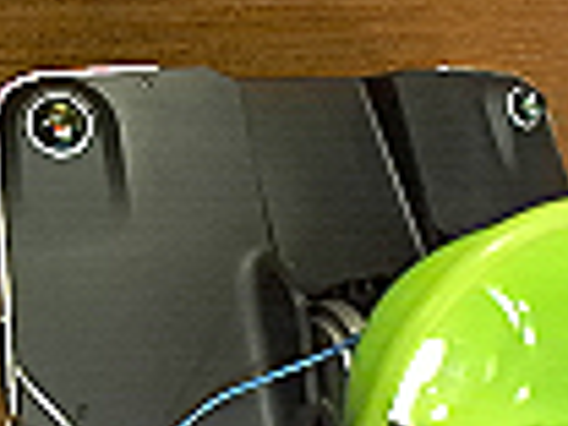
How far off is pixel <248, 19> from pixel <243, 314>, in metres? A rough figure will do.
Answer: 0.56 m
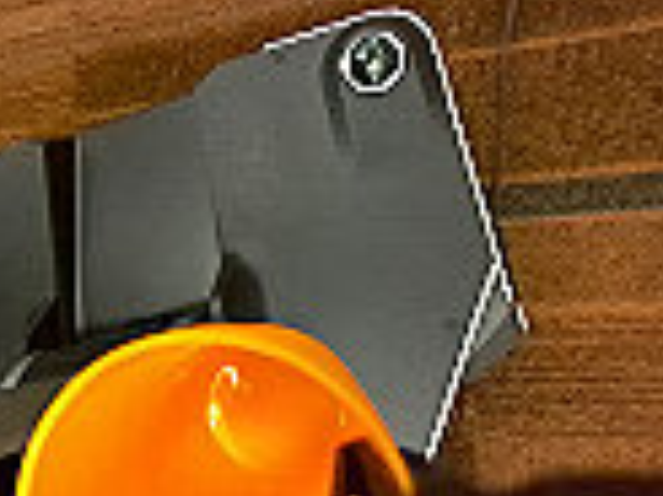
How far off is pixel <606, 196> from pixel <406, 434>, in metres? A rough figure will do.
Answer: 0.30 m
